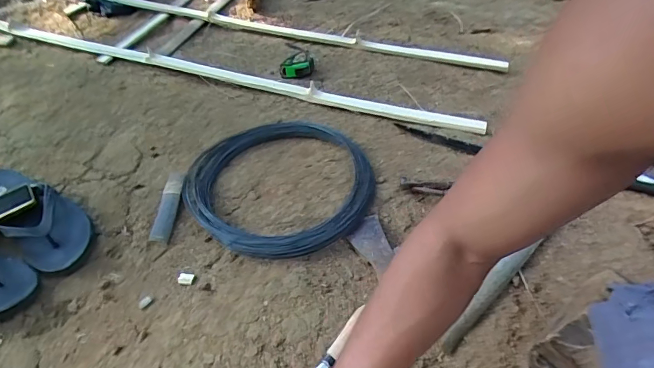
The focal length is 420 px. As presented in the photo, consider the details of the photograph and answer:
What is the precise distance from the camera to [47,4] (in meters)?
1.41

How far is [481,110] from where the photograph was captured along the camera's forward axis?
93.4cm

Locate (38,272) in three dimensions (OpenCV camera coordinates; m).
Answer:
(-0.451, 0.139, 0.660)

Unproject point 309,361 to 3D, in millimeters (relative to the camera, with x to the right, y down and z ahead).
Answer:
(-23, 229, 546)

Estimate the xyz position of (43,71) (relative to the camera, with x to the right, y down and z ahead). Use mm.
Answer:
(-757, -300, 1128)

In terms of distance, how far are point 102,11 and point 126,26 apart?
13.5 centimetres

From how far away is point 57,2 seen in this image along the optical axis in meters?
1.41

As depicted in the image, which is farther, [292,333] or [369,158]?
[369,158]

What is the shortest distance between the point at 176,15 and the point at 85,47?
11.65 inches

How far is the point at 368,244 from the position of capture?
2.168ft

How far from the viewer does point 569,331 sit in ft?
1.61

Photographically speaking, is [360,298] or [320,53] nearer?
[360,298]

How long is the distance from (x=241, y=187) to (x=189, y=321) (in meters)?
0.27

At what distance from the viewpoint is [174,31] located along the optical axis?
4.101 ft

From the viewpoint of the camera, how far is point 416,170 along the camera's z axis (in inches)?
30.26

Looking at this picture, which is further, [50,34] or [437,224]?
[50,34]

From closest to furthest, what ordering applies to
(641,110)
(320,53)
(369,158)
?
(641,110) → (369,158) → (320,53)

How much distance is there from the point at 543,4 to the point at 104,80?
128.4cm

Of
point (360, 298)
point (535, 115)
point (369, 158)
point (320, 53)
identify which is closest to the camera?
point (535, 115)

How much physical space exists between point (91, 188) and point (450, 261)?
2.270ft

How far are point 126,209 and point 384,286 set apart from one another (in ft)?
1.84

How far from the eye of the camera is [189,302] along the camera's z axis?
24.81 inches

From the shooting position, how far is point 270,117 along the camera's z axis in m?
0.94
